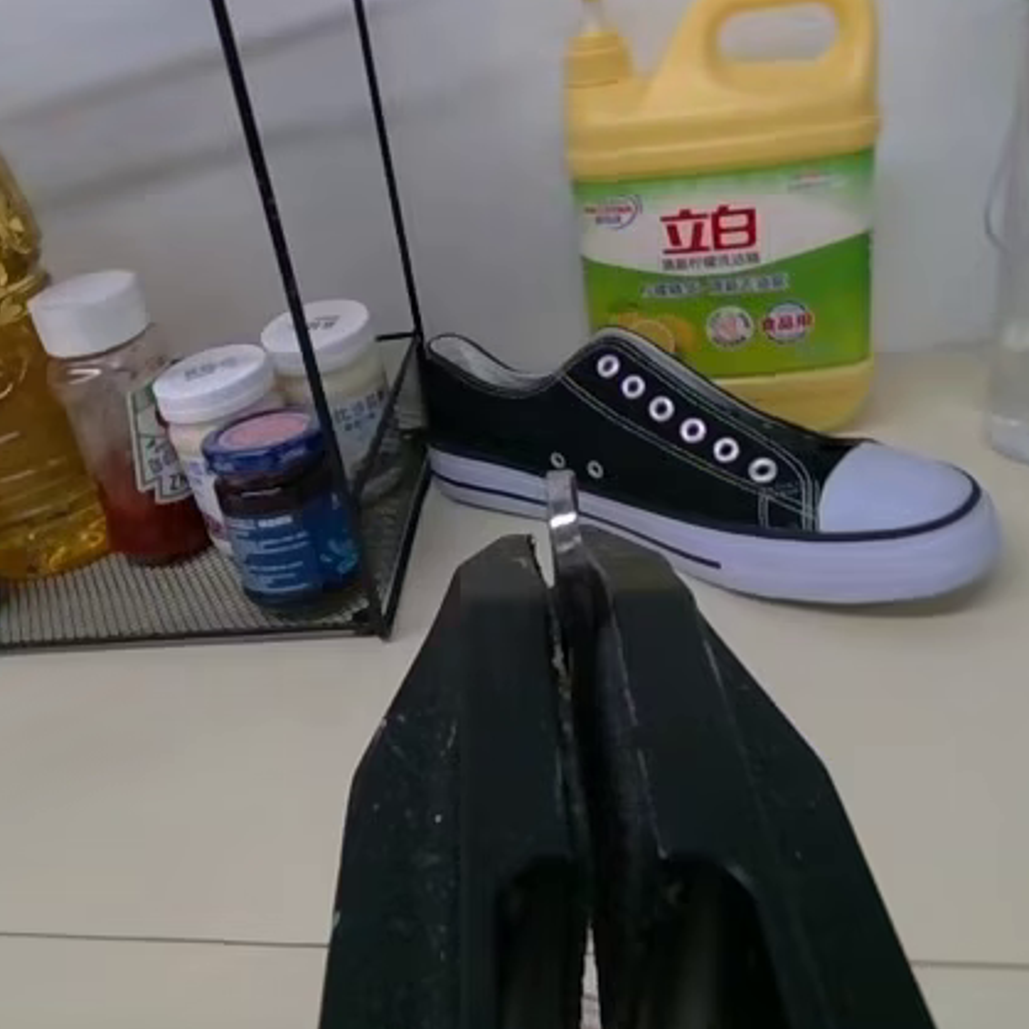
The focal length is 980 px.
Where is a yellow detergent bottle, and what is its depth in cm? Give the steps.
Pixel: (727, 185)
Opposite edges: (572, 190), (872, 190)
Size in pixels = 872 − 572 = 300 px
Actual size ≈ 14.0 cm
Distance from the camera = focal length × actual size ÷ size in pixels = 980 × 14.0 ÷ 300 = 45.7 cm
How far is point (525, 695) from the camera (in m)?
0.070
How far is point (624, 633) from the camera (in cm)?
7.5
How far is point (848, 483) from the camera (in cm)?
38.7
